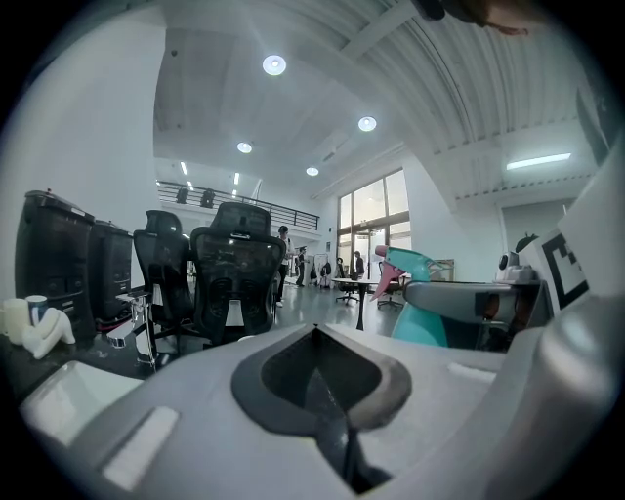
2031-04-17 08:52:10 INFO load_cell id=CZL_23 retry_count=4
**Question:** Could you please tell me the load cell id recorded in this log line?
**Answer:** The load cell id recorded in the log line is CZL_23.

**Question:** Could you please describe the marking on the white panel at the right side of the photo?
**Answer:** It has a bold black, blocky square pattern that looks like part of a printed marker.

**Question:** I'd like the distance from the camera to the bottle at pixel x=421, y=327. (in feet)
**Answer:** It's roughly 0.4 feet from the lens.

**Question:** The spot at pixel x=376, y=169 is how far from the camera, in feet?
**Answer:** The depth is 14.7 feet.

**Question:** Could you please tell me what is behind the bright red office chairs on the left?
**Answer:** The office chairs on the left are actually black, and there is a pale wall behind them.

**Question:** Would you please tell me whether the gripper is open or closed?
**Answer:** I'm afraid I can't tell for certain, because the gripper's jaws aren't clearly shown as open or closed in this view.

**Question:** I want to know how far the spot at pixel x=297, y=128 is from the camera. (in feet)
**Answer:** About 12.6 feet.

